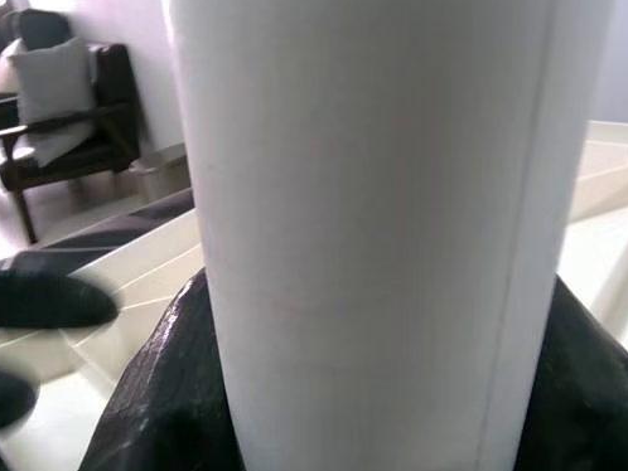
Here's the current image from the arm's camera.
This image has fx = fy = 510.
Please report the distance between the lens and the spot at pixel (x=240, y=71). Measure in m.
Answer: 0.052 m
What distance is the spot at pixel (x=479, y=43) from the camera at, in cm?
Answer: 4.8 cm
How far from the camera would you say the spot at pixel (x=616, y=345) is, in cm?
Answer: 6.2 cm
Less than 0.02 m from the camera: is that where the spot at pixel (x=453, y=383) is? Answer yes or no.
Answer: no
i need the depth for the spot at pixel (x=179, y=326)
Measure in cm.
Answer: 6.5 cm
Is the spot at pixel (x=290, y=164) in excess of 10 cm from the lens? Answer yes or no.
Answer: no
